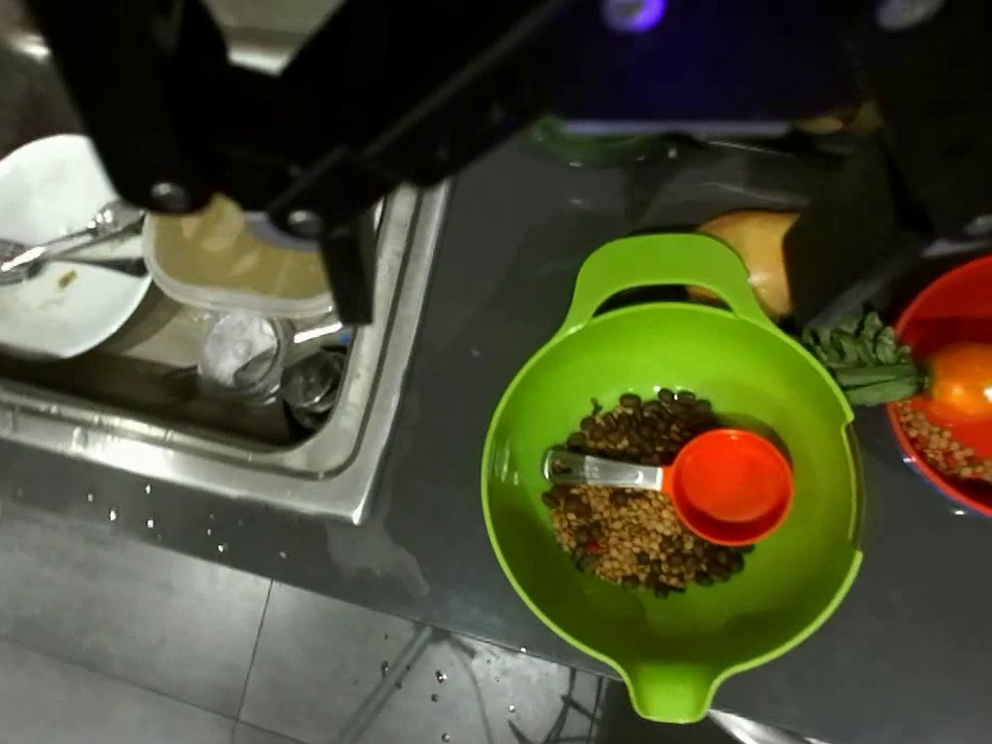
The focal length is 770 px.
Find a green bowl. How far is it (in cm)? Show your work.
Position in the image: (683, 639)
Opposite edges: (556, 333), (797, 643)
Span in pixels = sqrt((797 - 556)**2 + (643 - 333)**2) = 393 px
Real span ~ 20.8 cm
Distance from the camera = focal length * real span / span in pixels = 770 * 20.8 / 393 = 40.8 cm
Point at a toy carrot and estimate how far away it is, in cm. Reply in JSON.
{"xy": [982, 383], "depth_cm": 42.0}
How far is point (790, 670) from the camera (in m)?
0.471
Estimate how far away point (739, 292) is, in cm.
43.4
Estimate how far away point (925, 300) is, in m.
0.440
